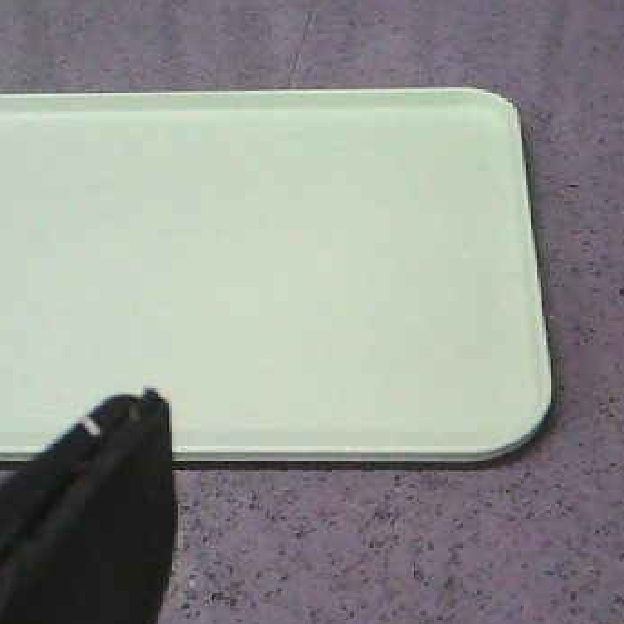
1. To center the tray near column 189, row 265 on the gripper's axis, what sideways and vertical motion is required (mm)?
Move the gripper 108 millimetres left and 109 millimetres down.
